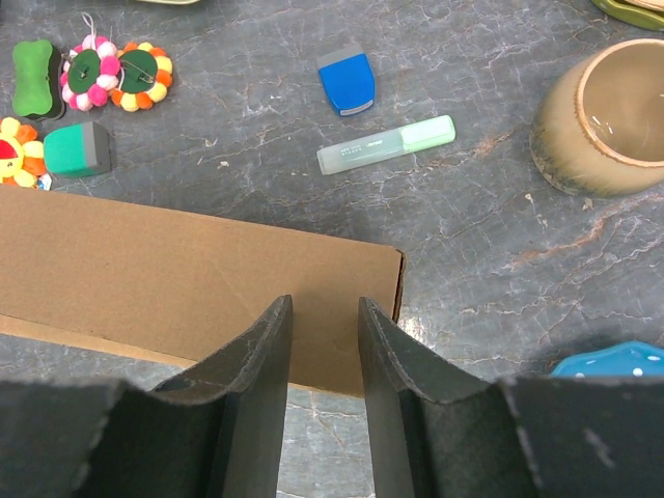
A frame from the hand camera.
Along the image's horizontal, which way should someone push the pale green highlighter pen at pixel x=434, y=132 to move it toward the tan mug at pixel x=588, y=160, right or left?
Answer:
right
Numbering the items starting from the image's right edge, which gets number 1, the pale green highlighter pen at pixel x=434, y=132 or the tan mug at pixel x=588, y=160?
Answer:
the tan mug
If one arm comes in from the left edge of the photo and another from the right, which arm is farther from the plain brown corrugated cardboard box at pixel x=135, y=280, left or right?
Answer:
right
